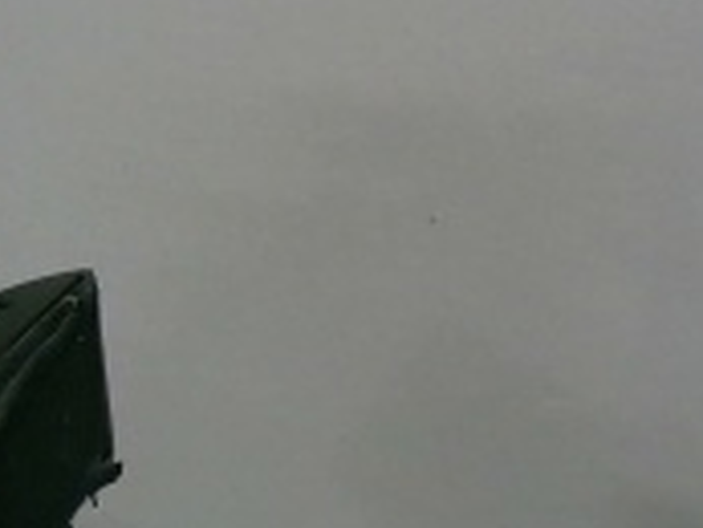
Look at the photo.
Prompt: Is the spot at pixel column 668, row 416 nearer to the point the photo was taken from than the spot at pixel column 54, row 111?
A. No
B. Yes
Response: B. Yes

Prompt: What's the z-distance of the spot at pixel column 188, row 306 from the camera?
A. 4.2cm
B. 29.2cm
C. 8.0cm
D. 15.3cm
Response: D. 15.3cm

Prompt: how far away is the spot at pixel column 461, row 14 from the camera in this shot
A. 18.1cm
B. 39.4cm
Response: A. 18.1cm

Prompt: What is the direct line distance between the spot at pixel column 461, row 14 and the spot at pixel column 518, row 318?
A. 7.1cm
B. 10.4cm
Response: A. 7.1cm

Prompt: Need the closer of the spot at pixel column 128, row 152 and the spot at pixel column 518, row 318 to the camera.
A. the spot at pixel column 128, row 152
B. the spot at pixel column 518, row 318
Response: B. the spot at pixel column 518, row 318

Prompt: Find the depth of the spot at pixel column 412, row 54.
A. 30.0cm
B. 17.6cm
Response: B. 17.6cm

Prompt: Measure the straight-line distance from the spot at pixel column 412, row 54 to the spot at pixel column 188, row 306.
A. 4.5cm
B. 6.8cm
Response: B. 6.8cm

